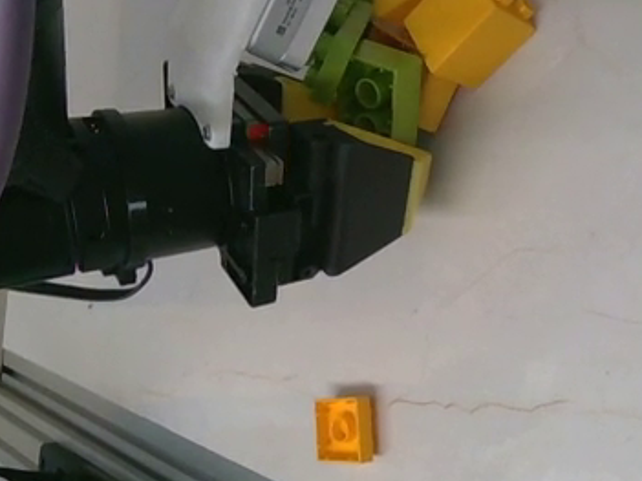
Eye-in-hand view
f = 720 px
* **farther from lens, the spot at 481,469 or the spot at 114,94:** the spot at 114,94
* **direct distance the spot at 8,408–the spot at 302,275:** 51.7 cm
* **the spot at 412,240 depth (from camera):** 34.3 cm
